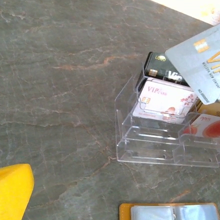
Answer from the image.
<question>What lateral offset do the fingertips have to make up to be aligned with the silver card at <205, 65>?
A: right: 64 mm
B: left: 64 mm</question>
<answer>A</answer>
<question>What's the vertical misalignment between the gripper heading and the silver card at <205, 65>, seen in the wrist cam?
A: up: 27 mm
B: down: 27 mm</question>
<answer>A</answer>
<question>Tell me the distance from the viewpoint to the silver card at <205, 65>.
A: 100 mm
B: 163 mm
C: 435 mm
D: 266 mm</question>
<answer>B</answer>
